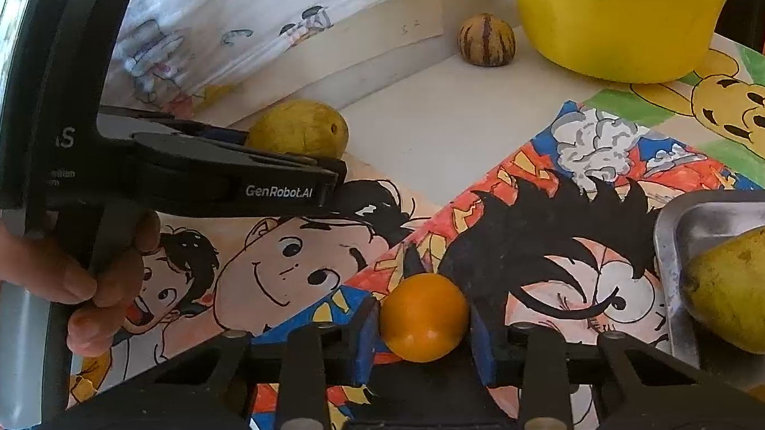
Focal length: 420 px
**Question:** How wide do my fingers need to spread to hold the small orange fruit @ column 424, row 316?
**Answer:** approximately 33 millimetres

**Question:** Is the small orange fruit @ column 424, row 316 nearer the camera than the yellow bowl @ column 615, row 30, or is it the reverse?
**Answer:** the small orange fruit

